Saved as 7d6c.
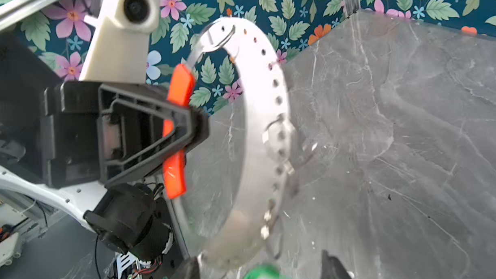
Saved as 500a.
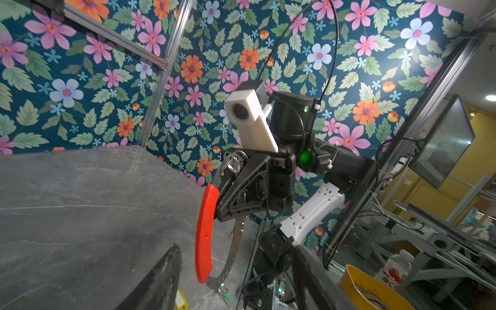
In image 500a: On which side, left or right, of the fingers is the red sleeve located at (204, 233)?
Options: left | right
left

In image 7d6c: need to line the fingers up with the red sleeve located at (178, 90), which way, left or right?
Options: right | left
left

